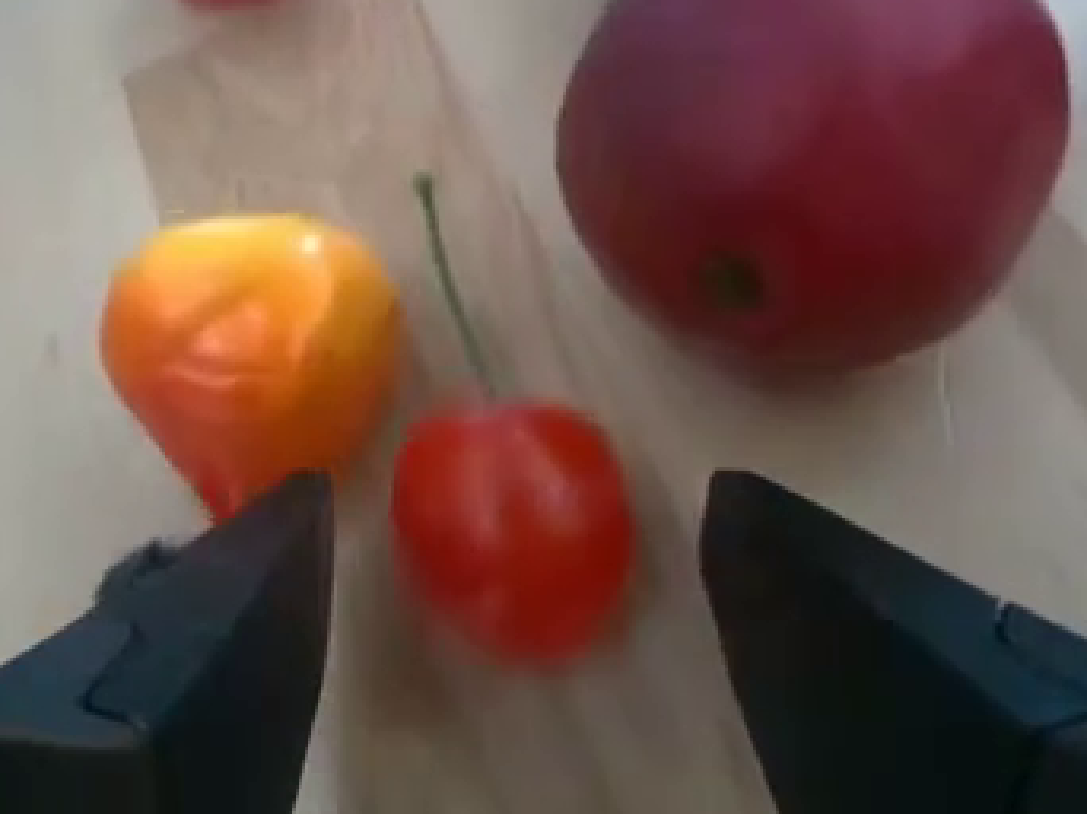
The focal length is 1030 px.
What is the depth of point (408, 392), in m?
0.126
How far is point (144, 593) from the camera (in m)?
0.075
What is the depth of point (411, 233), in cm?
13.5
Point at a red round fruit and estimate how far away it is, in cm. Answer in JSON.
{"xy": [815, 131], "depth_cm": 8.7}
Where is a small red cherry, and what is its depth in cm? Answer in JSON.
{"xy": [506, 529], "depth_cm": 10.1}
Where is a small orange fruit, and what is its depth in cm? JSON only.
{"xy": [246, 351], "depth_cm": 10.3}
